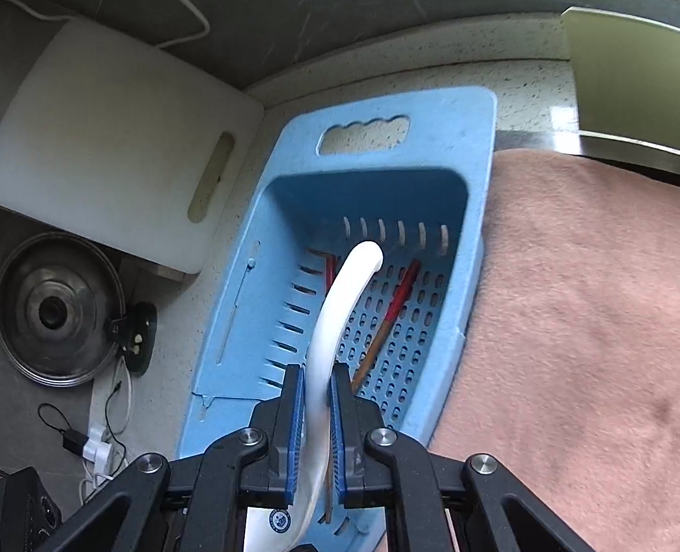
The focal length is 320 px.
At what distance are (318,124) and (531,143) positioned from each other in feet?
0.547

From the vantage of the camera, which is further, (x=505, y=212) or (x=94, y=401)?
(x=94, y=401)

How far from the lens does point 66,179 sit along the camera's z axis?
0.271 metres

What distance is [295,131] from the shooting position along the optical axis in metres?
0.247

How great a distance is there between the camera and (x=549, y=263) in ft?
0.522

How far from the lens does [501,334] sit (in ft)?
0.542

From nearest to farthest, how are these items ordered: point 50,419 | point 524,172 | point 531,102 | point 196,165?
point 524,172 < point 531,102 < point 196,165 < point 50,419

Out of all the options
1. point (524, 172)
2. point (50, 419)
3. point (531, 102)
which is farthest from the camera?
point (50, 419)

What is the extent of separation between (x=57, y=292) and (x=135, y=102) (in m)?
0.373

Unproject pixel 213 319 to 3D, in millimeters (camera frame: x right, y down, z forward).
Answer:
(-97, 33, 236)

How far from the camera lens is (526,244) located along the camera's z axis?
6.70 inches

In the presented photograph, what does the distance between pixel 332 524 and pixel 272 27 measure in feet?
1.596

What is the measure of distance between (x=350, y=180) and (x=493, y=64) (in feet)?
0.676

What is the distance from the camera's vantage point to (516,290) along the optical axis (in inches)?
6.58

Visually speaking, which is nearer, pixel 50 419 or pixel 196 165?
pixel 196 165

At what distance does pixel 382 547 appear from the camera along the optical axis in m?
0.158

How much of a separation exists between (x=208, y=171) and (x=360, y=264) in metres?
0.368

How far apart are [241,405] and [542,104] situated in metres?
0.368

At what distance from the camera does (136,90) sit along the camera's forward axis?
12.20 inches

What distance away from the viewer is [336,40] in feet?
0.964

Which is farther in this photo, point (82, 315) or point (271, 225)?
point (82, 315)

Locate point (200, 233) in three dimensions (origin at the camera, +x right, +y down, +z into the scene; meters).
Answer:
(-0.190, -0.060, 0.413)

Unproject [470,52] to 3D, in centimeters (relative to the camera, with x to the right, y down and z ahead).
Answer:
(13.0, -21.7, 24.2)
